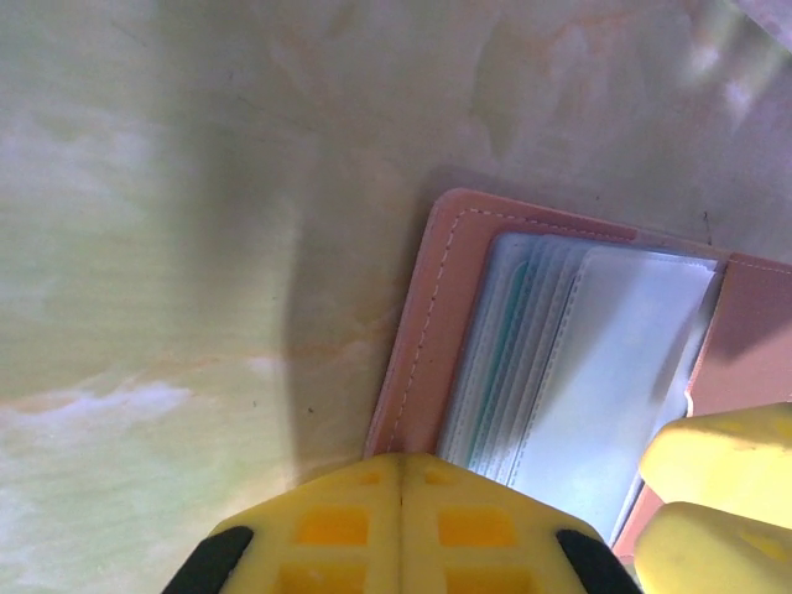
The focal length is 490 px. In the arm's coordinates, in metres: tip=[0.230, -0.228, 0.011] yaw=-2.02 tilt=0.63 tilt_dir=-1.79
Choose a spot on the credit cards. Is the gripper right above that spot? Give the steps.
Credit cards: pixel (510, 339)
Going straight down, the gripper lands at: (401, 448)
Error right in the image ≈ 0.017 m
Error up in the image ≈ 0.023 m
Image right, in the arm's axes = (cos(yaw), sin(yaw)) = (cos(-2.02), sin(-2.02)) = (-0.434, -0.901)
Image up, in the arm's axes = (-sin(yaw), cos(yaw)) = (0.901, -0.434)
Move = error right * image right + error up * image up = 0.017 * (-0.434, -0.901) + 0.023 * (0.901, -0.434) = (0.013, -0.025) m
Target = tip + move = (0.230, -0.228) + (0.013, -0.025) = (0.243, -0.253) m
Distance to move = sqrt(0.013^2 + (-0.025)^2) = 0.028 m
Lined up (within 0.02 m)? 0.028 >= 0.02, so no
